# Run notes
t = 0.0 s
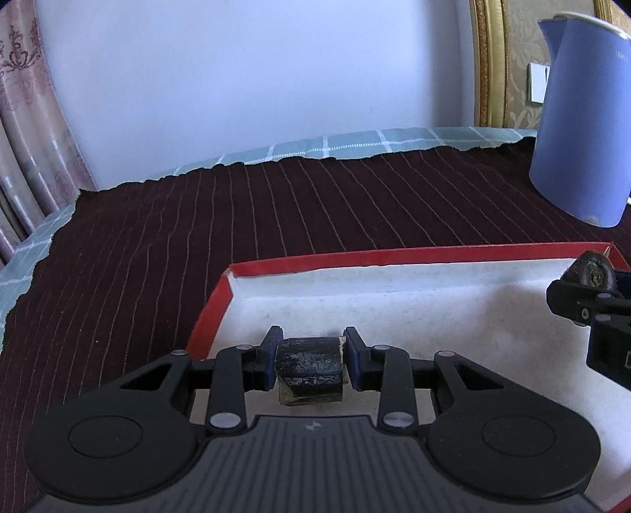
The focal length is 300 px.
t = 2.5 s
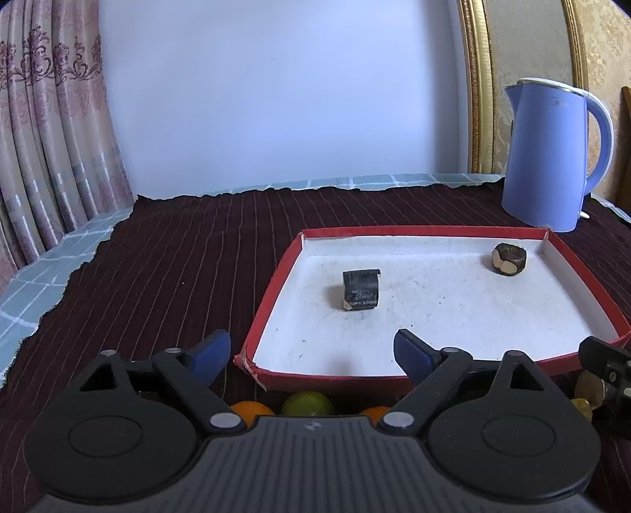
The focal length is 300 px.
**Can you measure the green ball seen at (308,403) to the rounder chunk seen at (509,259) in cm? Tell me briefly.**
My estimate is 24.6 centimetres.

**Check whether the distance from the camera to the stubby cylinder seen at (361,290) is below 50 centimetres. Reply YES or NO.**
YES

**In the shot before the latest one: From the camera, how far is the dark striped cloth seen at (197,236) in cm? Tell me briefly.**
Close to 29.8 centimetres.

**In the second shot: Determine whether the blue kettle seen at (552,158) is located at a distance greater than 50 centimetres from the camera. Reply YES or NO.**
NO

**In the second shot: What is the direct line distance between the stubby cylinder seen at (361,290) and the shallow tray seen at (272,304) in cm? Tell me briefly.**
roughly 7.5 centimetres

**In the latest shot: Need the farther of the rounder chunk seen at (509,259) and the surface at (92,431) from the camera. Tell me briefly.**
the rounder chunk seen at (509,259)

